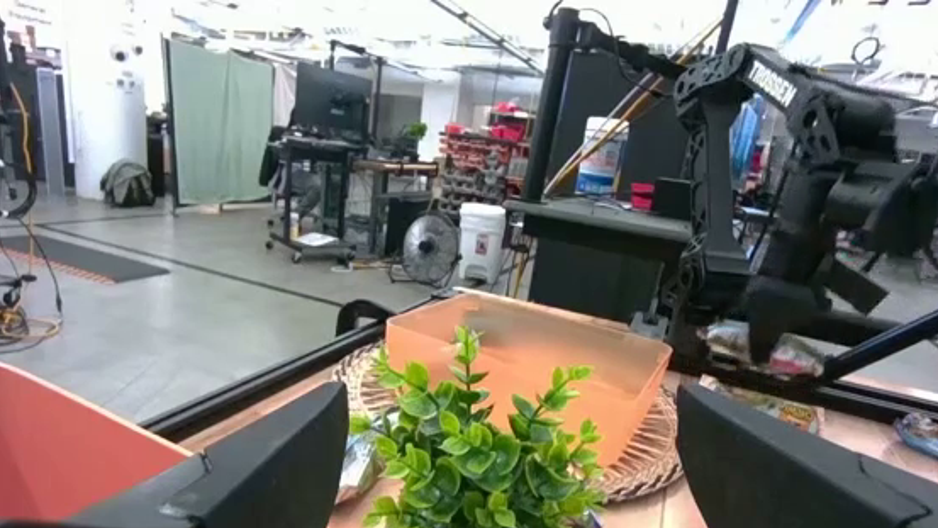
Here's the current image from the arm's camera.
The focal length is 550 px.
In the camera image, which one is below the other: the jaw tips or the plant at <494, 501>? the plant at <494, 501>
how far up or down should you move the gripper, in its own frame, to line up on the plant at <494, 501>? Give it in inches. down by 4
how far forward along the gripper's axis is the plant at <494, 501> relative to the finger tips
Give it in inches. 3
